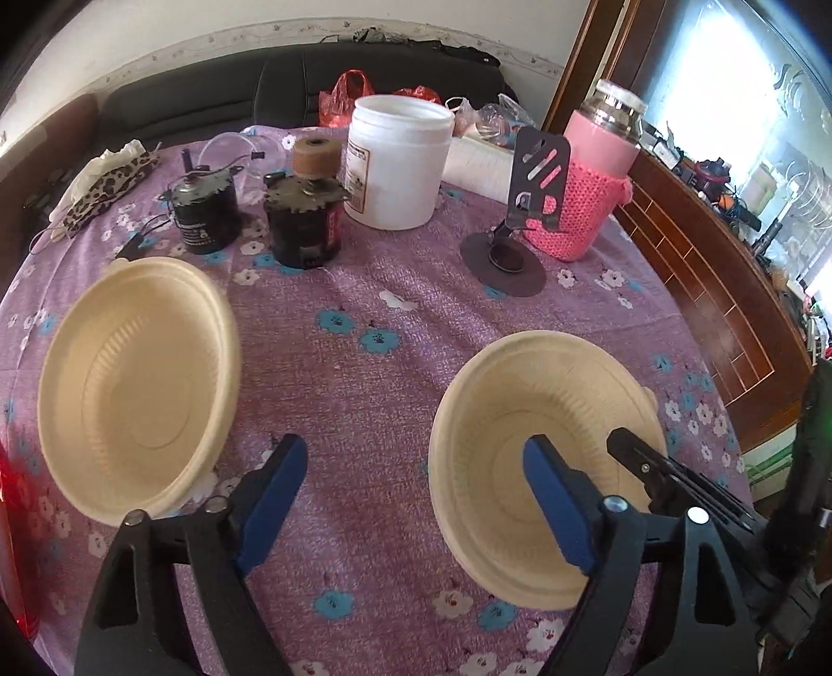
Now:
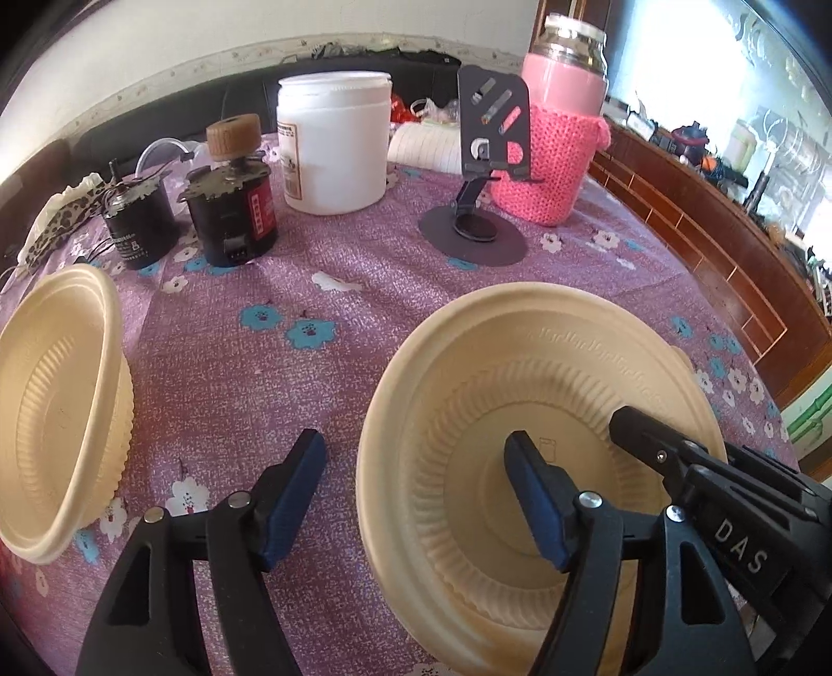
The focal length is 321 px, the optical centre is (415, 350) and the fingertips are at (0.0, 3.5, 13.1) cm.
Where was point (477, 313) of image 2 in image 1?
[510, 350]
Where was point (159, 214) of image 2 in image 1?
[227, 206]
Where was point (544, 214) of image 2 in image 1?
[564, 252]
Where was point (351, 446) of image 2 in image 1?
[409, 429]
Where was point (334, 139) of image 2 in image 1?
[401, 169]
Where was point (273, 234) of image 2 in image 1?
[338, 243]
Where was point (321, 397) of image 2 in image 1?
[387, 391]
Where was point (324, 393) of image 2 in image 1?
[390, 389]
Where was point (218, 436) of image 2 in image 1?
[305, 416]
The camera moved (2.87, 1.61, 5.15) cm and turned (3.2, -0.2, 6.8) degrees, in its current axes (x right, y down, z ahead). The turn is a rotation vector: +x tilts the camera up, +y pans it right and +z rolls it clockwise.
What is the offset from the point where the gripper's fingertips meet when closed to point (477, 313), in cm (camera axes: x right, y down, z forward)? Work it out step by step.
Same point in image 1: (510, 350)
Lens distortion: small
Corrected for the turn = (510, 350) rotated by (-3.2, 0.2, -6.8) degrees = (512, 357)
Shift in y = 357 - 313 = 44 px
Pixels from centre = 357 - 350 = 7 px
Depth = (focal length * move down - pixels from centre * move ahead) / shift = (321 * 1.61 - 7 * 5.15) / 44 = (516.81 - 36.05) / 44 = 480.76 / 44 = 10.9 cm
Right of the camera = (x - centre x) * depth / focal length = (477 - 415) * 10.9 / 321 = 2.1 cm
Down from the camera = (y - centre y) * depth / focal length = (313 - 350) * 10.9 / 321 = -1.3 cm
From the fingertips = (right, down, depth) - fingertips = (2.1, -1.3, 10.9) - (0.0, 3.5, 13.1) = (2.1, -4.8, -2.2) cm
Would the fingertips close on that exact spot? no
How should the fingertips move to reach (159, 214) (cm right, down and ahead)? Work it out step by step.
Same point in image 1: (227, 206)
Lens distortion: too large to triangulate
Estimated depth ~ 16.6 cm
Right of the camera ~ -19.3 cm
Down from the camera ~ -10.2 cm
From the fingertips = (right, down, depth) - fingertips = (-19.3, -10.2, 16.6) - (0.0, 3.5, 13.1) = (-19.3, -13.7, 3.5) cm
Would the fingertips close on that exact spot? no
